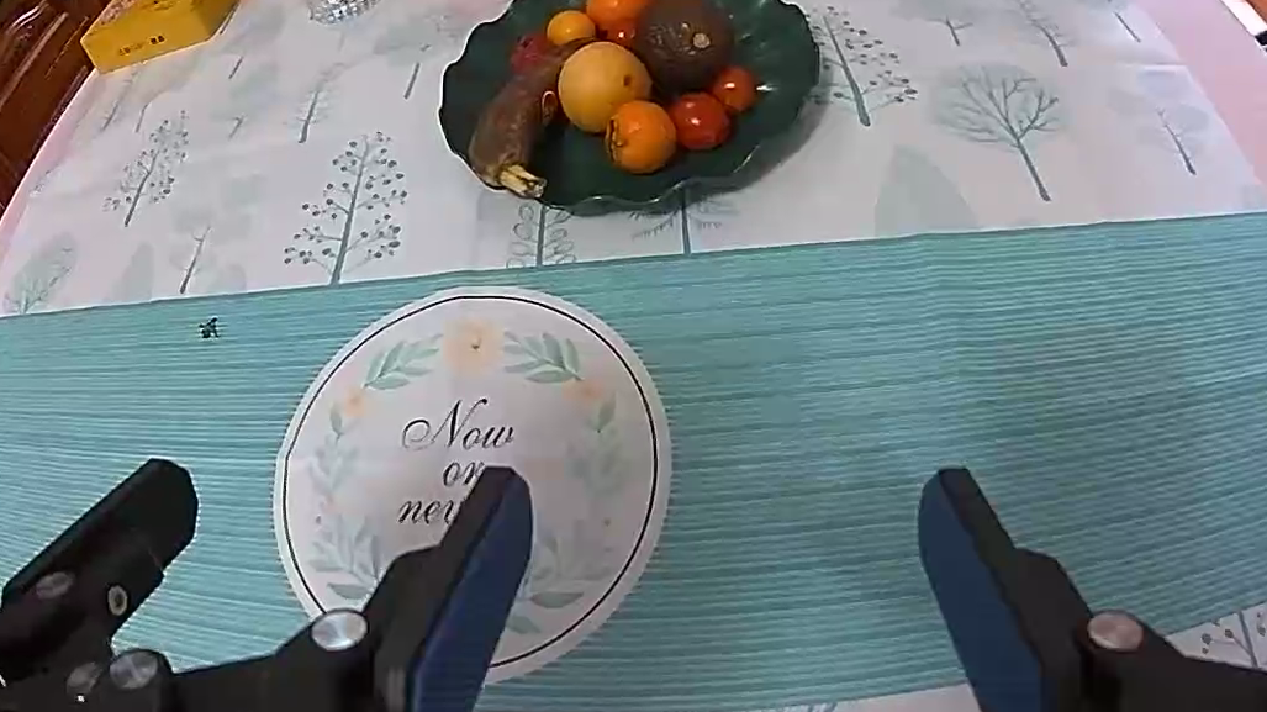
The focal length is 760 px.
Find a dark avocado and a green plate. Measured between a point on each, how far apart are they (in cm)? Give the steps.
Dark avocado: at (684, 43), depth ≈ 41.5 cm
Green plate: at (772, 37), depth ≈ 48.1 cm
Gap across the image ≈ 6.1 cm
Depth gap = 48.1 - 41.5 = 6.6 cm
Distance = sqrt(gap across the image^2 + depth gap^2) = sqrt(6.1^2 + 6.6^2) = 9.0 cm
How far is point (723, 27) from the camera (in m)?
0.426
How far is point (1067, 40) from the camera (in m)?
0.499
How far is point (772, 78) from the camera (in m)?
0.458
